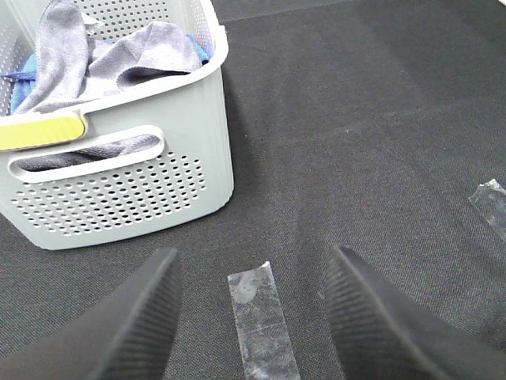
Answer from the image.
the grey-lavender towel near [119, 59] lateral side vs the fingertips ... left
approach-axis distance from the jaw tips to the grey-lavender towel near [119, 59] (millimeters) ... 410
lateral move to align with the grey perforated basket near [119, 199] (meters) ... 0.119 left
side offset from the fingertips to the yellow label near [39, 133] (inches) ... 5.8 left
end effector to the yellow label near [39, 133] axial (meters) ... 0.170
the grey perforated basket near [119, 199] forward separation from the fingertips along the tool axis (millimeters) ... 233
